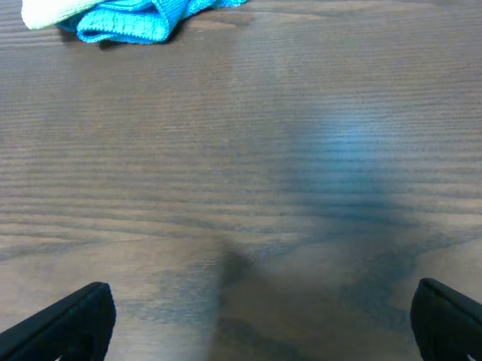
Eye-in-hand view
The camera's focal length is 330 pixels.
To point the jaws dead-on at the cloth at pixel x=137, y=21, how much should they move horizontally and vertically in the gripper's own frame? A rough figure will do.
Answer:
left: 9 cm, then up: 7 cm
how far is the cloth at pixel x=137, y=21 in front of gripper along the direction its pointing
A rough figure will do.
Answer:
21 cm
